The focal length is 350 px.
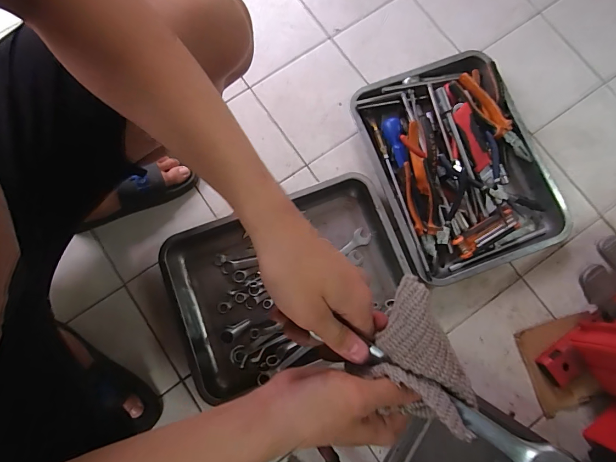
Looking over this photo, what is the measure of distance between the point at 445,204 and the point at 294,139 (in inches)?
12.31

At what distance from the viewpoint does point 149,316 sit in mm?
629

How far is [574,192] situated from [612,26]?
0.39 m

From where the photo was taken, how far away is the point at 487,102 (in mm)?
643

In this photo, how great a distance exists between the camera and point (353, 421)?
235mm

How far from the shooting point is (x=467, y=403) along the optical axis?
253mm

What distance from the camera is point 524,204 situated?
642 mm

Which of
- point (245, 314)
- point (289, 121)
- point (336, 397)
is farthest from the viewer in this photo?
point (289, 121)

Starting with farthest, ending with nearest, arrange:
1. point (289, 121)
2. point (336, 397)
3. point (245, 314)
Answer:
1. point (289, 121)
2. point (245, 314)
3. point (336, 397)

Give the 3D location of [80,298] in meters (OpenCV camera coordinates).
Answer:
(-0.409, 0.122, 0.630)

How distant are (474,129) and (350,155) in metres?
0.23

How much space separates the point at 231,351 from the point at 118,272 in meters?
0.26

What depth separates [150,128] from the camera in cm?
26.8

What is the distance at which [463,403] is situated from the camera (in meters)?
0.25

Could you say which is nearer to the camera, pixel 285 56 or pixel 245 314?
pixel 245 314

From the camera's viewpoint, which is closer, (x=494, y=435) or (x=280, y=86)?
(x=494, y=435)

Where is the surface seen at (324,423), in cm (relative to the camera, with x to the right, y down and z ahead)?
(1.1, 13.0, 23.6)

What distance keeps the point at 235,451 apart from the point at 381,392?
10.9 cm

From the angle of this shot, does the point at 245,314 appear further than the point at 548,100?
No

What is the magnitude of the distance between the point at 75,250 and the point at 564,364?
881mm

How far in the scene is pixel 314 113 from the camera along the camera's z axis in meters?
0.70

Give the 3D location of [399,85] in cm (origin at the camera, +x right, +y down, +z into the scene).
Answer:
(17.1, -27.1, 65.1)

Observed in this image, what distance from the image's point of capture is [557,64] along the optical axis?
28.73 inches
